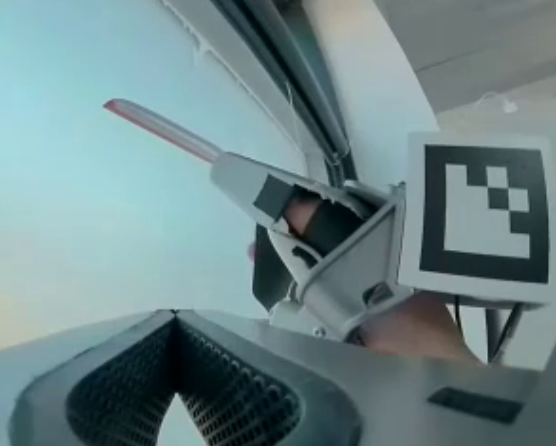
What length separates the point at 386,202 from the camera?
121 mm

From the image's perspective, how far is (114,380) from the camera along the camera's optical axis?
0.069 m

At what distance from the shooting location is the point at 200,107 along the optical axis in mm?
324

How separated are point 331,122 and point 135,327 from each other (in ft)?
2.011

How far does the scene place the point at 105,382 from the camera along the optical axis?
0.214 feet

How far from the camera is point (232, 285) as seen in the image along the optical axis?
0.337 metres

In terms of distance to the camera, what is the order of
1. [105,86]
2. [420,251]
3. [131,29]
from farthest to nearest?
[131,29] > [105,86] > [420,251]

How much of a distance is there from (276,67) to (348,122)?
515 mm

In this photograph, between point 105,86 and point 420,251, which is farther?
point 105,86

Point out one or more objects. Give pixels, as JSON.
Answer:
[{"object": "squeegee blade", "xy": [158, 128]}]

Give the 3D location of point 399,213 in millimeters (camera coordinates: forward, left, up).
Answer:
(116, -47, 3)

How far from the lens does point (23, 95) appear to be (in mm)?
118

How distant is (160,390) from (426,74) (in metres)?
2.464

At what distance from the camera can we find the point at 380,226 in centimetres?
11.8

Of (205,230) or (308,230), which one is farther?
(205,230)

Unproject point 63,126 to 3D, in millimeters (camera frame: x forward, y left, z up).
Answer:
(150, 143, 64)

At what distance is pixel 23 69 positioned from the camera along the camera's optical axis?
116 millimetres

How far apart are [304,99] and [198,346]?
501 mm
